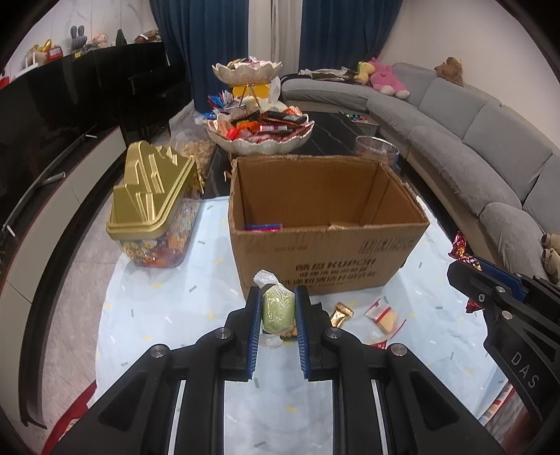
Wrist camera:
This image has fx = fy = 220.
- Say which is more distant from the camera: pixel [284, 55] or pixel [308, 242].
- pixel [284, 55]
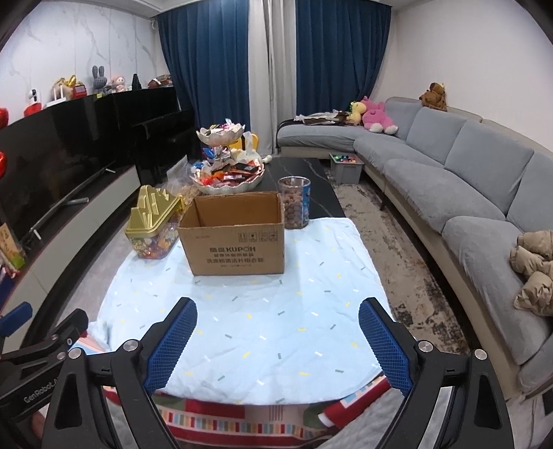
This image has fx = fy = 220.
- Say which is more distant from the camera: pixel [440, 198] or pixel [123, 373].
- pixel [440, 198]
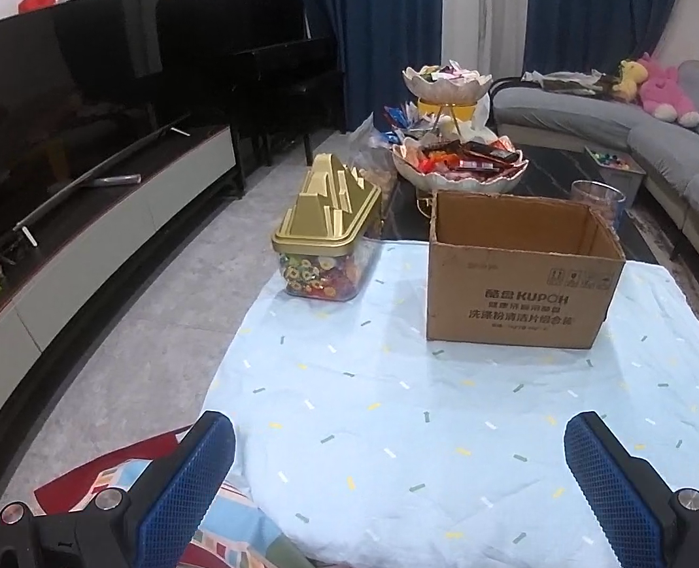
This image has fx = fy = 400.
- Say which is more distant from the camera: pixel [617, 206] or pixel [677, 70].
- pixel [677, 70]
